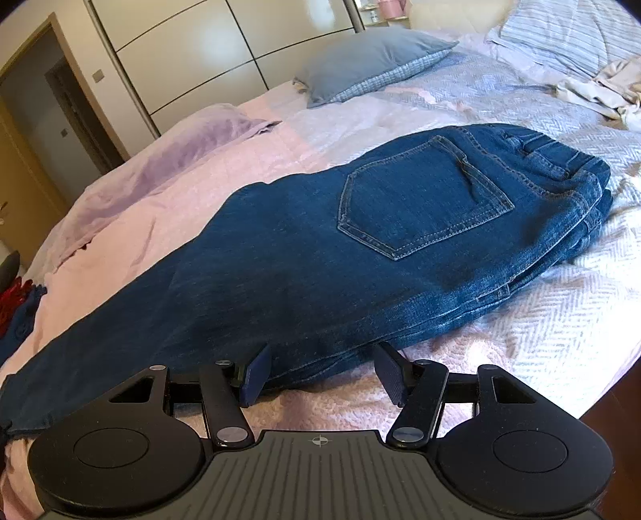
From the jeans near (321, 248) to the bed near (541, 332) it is 179 mm.
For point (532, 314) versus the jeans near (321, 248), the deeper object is the jeans near (321, 248).
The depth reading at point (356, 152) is 402 mm.
